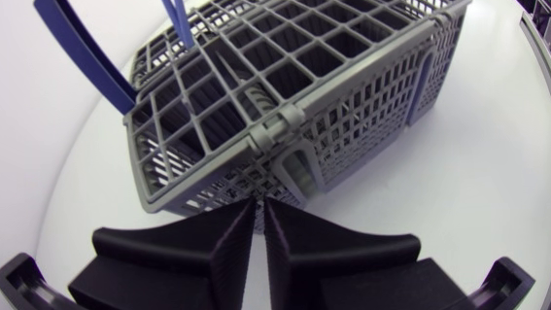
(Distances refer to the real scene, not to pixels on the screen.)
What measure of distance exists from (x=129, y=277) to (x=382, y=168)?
180 mm

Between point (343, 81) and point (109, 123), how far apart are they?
43.6cm

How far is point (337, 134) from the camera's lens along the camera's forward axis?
11.2 centimetres

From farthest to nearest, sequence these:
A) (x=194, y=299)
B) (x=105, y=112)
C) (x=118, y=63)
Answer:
(x=118, y=63) → (x=105, y=112) → (x=194, y=299)

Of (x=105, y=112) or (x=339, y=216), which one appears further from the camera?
(x=105, y=112)

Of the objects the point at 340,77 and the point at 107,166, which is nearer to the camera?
the point at 340,77

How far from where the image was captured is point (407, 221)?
14.4 cm

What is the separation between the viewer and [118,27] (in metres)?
0.388

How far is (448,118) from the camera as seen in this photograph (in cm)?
16.3

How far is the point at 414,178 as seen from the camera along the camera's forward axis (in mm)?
155

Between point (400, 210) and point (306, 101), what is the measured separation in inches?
5.06

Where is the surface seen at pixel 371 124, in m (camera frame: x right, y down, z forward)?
(0.059, -0.018, 0.126)

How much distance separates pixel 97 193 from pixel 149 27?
474 mm

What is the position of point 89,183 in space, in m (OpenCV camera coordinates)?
(-0.324, 0.055, 0.284)

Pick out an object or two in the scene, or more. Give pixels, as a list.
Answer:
- basket [292, 92]

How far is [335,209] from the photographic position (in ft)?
0.547

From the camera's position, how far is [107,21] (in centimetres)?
35.4

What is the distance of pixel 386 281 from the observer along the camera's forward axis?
37mm
